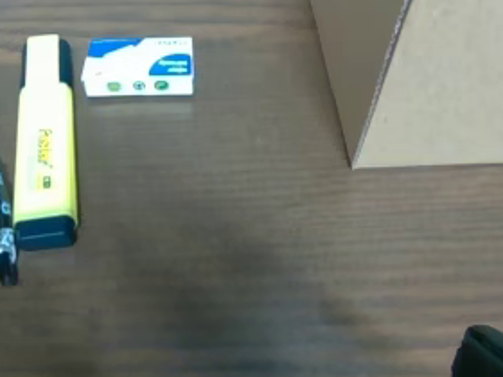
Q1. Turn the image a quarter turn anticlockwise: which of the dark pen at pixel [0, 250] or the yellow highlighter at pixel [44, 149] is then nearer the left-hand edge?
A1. the yellow highlighter

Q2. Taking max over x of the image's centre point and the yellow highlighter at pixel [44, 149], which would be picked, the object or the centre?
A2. the centre

